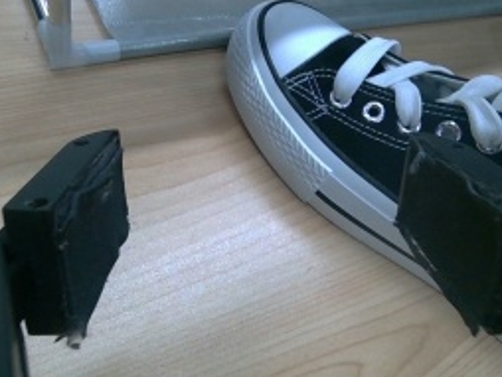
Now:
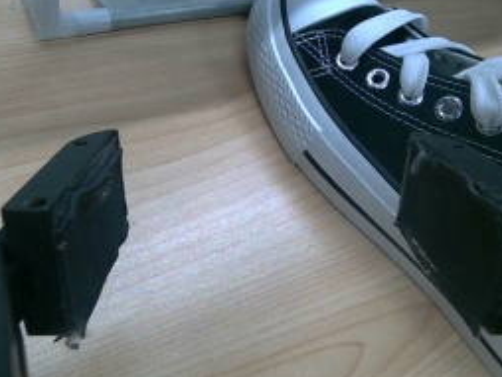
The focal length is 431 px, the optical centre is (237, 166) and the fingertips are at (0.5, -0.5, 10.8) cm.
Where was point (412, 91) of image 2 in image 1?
[410, 121]
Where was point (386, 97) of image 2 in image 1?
[386, 129]
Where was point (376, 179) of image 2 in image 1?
[380, 198]
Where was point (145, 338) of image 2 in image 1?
[151, 357]
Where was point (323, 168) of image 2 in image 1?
[321, 193]
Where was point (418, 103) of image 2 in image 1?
[417, 131]
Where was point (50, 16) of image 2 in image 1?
[62, 47]
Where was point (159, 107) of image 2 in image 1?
[164, 133]
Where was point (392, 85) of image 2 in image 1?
[389, 117]
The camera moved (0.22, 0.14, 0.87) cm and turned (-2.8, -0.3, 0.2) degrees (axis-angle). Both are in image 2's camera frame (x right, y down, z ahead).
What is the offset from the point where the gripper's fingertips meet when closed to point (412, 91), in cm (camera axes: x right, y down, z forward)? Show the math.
In image 1: (410, 121)
Lens distortion: small
With the camera's turn undone = (410, 121) rotated by (2.8, 0.3, -0.2) degrees = (414, 99)
Disparity in y = 99 - 91 = 8 px, too small to triangulate
Depth by eye ~ 19.0 cm
Right of the camera = (x - centre x) * depth / focal length = (412 - 237) * 19.0 / 431 = 7.7 cm
Down from the camera = (y - centre y) * depth / focal length = (91 - 166) * 19.0 / 431 = -3.3 cm
Offset = (right, down, depth) - fingertips = (7.7, -3.3, 19.0) - (0.5, -0.5, 10.8) = (7.2, -2.8, 8.2) cm
If I closed now, would that point be between the fingertips? no
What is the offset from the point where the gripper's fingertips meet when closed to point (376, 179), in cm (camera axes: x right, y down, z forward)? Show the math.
In image 1: (380, 198)
Lens distortion: small
With the camera's turn undone = (380, 198) rotated by (2.8, 0.3, -0.2) degrees = (382, 176)
Disparity in x = 382 - 376 = 6 px, too small to triangulate
Depth by eye ~ 17.8 cm
Right of the camera = (x - centre x) * depth / focal length = (376 - 237) * 17.8 / 431 = 5.7 cm
Down from the camera = (y - centre y) * depth / focal length = (179 - 166) * 17.8 / 431 = 0.5 cm
Offset = (right, down, depth) - fingertips = (5.7, 0.5, 17.8) - (0.5, -0.5, 10.8) = (5.2, 1.0, 7.0) cm
If I closed now, would that point be between the fingertips? no
